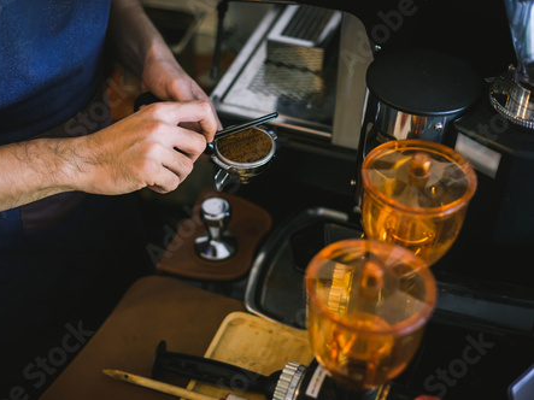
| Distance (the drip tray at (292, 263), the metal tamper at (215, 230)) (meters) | 0.108 |
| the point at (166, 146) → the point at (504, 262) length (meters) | 0.365 |
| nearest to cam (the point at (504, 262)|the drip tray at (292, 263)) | point at (504, 262) |
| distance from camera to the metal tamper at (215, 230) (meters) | 1.144 |
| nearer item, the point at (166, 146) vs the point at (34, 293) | point at (166, 146) |
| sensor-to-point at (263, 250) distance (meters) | 1.137 |
